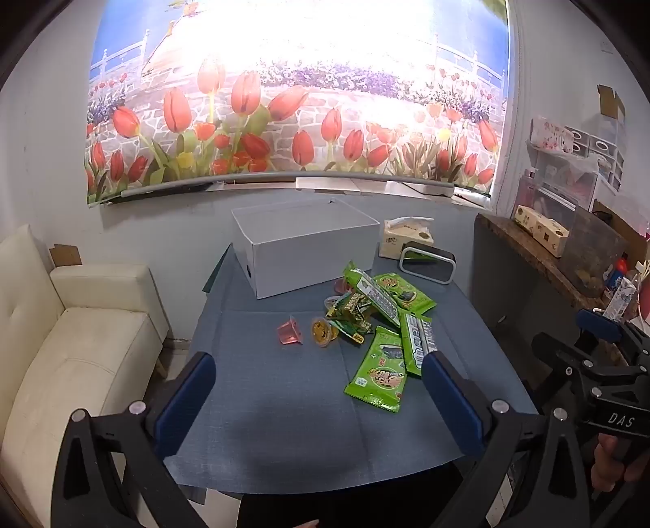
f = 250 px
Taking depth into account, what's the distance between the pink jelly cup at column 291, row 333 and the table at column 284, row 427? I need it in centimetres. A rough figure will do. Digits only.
16
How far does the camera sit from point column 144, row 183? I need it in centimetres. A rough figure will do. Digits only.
56
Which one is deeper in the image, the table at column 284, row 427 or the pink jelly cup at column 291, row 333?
pink jelly cup
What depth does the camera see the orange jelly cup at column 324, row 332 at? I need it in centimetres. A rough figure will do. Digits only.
39
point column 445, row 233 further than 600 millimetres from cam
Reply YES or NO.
YES
